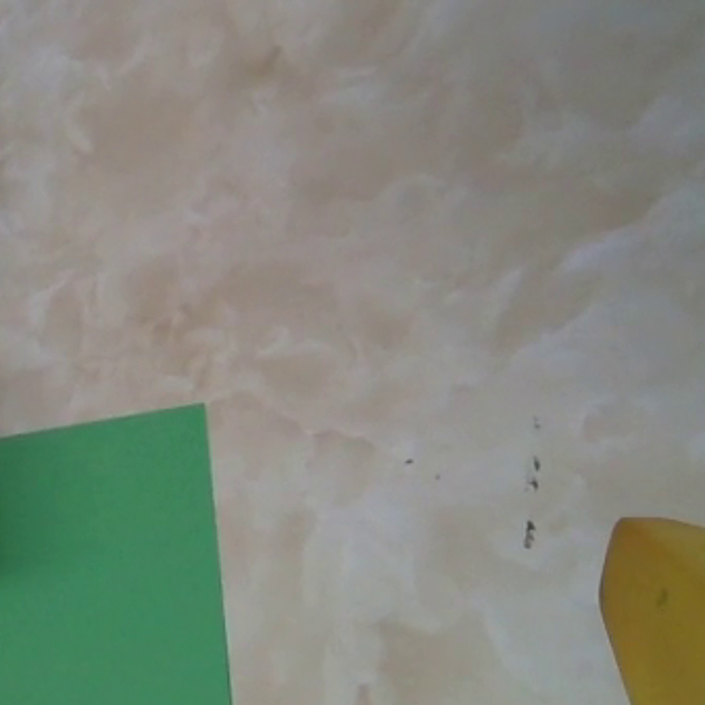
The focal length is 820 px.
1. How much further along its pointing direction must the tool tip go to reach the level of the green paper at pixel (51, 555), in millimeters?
142 mm
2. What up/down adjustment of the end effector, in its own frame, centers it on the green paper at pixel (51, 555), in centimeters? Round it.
down: 15 cm
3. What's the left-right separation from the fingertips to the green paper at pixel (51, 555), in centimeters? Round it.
left: 7 cm
